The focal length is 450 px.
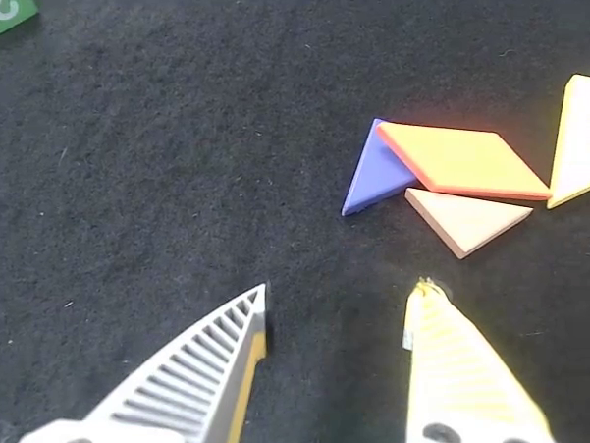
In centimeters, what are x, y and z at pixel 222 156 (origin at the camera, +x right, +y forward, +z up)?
(-3.3, 20.3, 3.0)

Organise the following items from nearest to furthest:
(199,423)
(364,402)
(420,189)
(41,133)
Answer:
(199,423) → (364,402) → (420,189) → (41,133)

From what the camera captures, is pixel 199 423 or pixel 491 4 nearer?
pixel 199 423

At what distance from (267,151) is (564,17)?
16.8cm

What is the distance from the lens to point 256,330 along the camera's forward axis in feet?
0.376

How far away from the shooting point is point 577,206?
182 millimetres

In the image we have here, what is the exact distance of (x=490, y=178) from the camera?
0.583 feet

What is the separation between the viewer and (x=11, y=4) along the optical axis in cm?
24.1

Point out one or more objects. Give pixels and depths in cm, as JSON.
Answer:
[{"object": "green tag", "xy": [9, 9], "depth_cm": 24.2}, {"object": "purple triangle", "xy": [373, 171], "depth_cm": 18.5}]

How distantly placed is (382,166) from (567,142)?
8.0 cm

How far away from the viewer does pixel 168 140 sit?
0.687 feet

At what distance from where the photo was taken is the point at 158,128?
0.213 metres

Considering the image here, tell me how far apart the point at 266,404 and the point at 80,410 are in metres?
0.068

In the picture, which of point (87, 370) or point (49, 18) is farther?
point (49, 18)

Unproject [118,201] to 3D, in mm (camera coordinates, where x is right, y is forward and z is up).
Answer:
(-78, 197, 9)

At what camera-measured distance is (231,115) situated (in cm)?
21.3

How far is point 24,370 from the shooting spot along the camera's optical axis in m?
0.170
